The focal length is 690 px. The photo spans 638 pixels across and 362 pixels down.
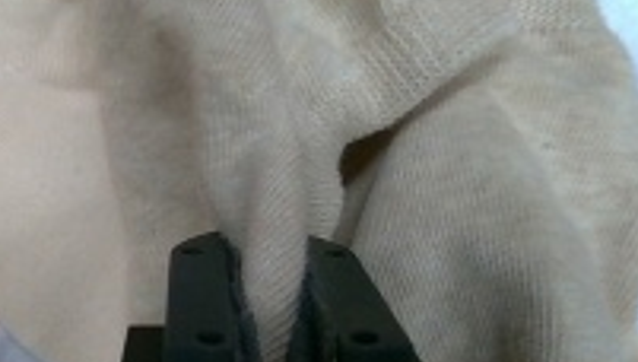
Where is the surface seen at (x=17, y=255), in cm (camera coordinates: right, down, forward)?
(-5.7, 1.4, 12.3)

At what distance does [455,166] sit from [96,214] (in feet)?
0.210

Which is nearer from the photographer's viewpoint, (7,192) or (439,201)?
(439,201)

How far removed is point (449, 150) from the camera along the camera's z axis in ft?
0.300

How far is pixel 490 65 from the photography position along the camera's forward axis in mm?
98

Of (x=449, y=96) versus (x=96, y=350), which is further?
(x=96, y=350)

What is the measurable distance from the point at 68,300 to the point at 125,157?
0.106 feet

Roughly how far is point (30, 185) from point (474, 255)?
0.271 ft

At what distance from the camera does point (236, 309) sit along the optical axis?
87mm

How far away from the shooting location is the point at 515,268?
0.085m

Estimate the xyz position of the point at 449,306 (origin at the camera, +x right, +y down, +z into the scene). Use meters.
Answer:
(0.015, 0.015, 0.087)

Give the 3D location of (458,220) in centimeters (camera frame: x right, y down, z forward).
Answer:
(1.6, 0.5, 8.7)

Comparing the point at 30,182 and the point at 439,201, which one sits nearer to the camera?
the point at 439,201

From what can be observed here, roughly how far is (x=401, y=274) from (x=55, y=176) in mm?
71

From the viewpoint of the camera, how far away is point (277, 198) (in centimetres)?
9.7

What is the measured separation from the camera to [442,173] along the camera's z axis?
0.090 m

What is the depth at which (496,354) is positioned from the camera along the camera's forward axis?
83mm

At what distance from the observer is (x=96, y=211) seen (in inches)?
4.73

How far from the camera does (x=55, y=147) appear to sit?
0.126m

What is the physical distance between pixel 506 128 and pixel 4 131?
0.088m
